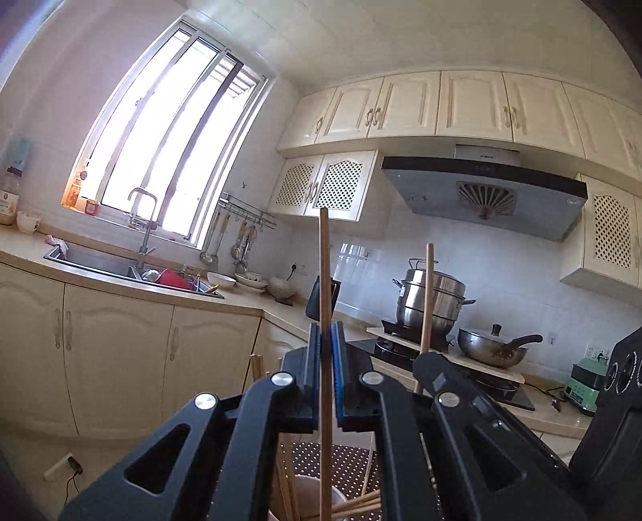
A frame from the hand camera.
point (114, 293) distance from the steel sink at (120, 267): 0.473m
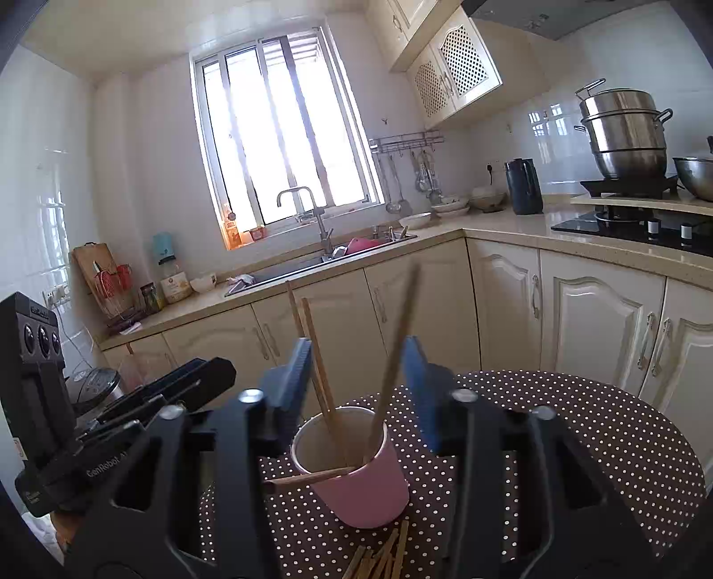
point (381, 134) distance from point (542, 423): 1.650m
